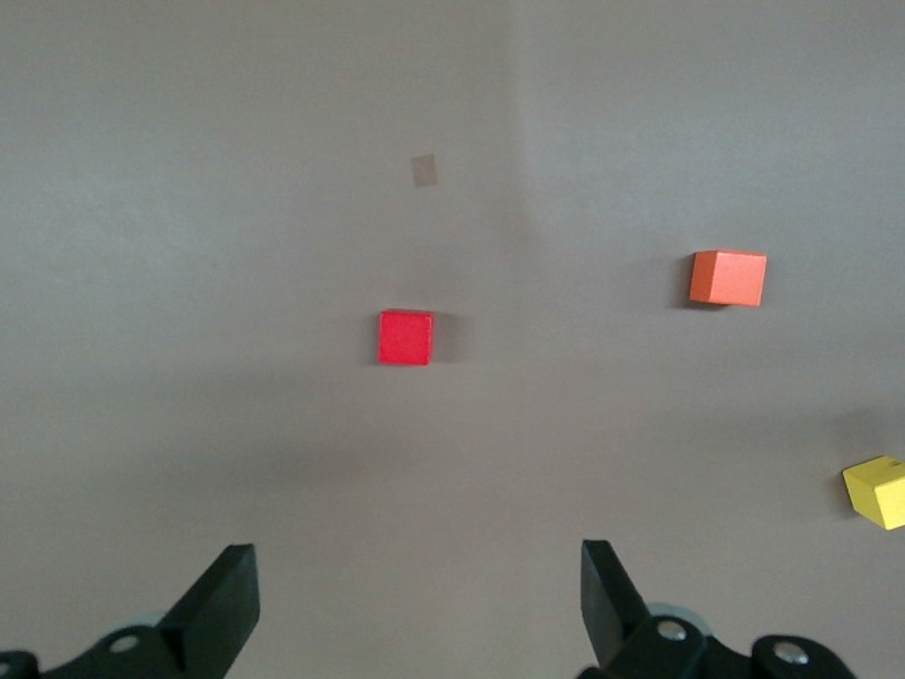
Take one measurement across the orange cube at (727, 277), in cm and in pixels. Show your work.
Physical span ≈ 5.0 cm
Edges: (725, 304), (730, 251)
Apparent span = √((730 - 725)² + (304 - 251)²) = 53 px
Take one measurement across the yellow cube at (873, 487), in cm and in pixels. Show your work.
Physical span ≈ 6.6 cm
Edges: (873, 459), (873, 522)
Apparent span = 522 - 459 = 63 px
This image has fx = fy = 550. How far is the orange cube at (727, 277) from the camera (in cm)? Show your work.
Depth = focal length · physical span / apparent span = 550 · 5.0 / 53 = 51.9 cm
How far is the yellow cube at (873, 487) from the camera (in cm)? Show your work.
Depth = focal length · physical span / apparent span = 550 · 6.6 / 63 = 57.6 cm
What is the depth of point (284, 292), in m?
0.560
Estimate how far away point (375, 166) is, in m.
0.543
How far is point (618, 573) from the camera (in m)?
0.129
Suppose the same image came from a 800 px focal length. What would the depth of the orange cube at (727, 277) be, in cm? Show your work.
Depth = focal length · physical span / apparent span = 800 · 5.0 / 53 = 75.5 cm
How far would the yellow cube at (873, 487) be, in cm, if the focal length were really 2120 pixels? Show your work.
Depth = focal length · physical span / apparent span = 2120 · 6.6 / 63 = 222.1 cm
